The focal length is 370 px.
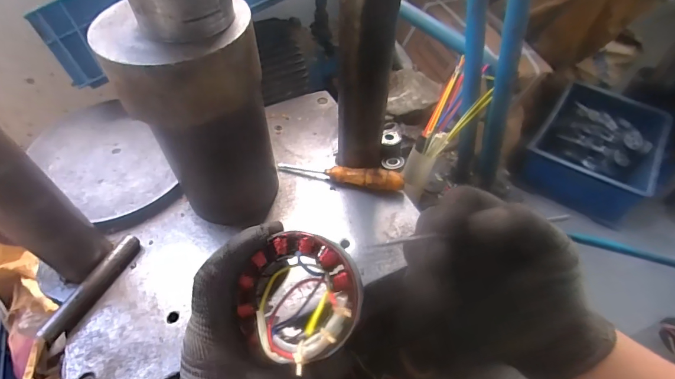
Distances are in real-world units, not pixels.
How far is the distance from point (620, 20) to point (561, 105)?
0.855ft

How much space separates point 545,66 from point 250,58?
83.4cm

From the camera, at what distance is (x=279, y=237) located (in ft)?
0.839

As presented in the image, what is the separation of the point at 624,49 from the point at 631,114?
0.284m

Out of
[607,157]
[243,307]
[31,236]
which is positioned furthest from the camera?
[607,157]

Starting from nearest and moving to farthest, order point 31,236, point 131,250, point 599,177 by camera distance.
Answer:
point 31,236, point 131,250, point 599,177

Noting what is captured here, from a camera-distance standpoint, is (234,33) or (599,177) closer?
(234,33)

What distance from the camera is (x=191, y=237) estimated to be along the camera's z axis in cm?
49.3

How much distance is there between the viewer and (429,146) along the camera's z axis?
1.952 ft

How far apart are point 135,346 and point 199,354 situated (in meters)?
0.240

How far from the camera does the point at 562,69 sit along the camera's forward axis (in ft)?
3.670

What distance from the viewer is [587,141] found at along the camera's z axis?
3.522 feet

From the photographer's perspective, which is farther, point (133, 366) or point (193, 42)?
point (133, 366)

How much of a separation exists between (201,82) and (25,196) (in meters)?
0.208

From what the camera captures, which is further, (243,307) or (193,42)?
(193,42)

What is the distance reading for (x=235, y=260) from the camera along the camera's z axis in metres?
0.242

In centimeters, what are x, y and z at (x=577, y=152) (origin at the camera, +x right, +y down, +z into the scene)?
(69.3, -10.6, 108.5)

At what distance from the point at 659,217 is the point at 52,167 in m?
1.414

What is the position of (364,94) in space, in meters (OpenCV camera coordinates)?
(0.032, -0.117, 0.462)

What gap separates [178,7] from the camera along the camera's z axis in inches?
12.01

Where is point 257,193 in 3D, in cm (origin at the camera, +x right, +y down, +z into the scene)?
(-10.8, 0.5, 49.2)

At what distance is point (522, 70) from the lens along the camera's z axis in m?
0.946

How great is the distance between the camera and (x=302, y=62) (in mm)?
778
